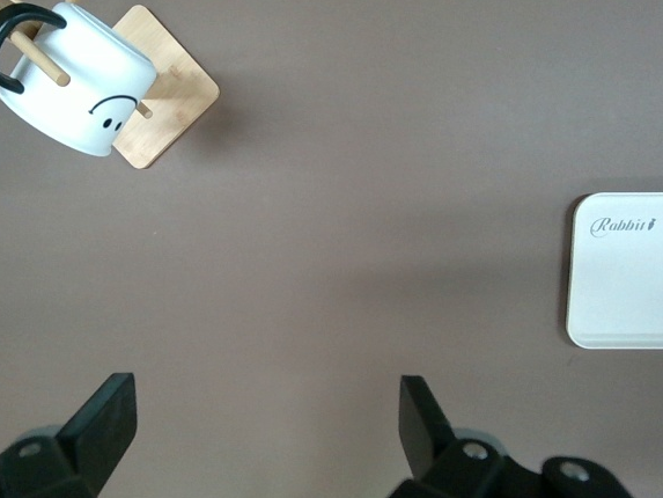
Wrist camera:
Please report the distance between the fingertips and the white cup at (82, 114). Roughly is fine. Answer: I estimate 28 cm.
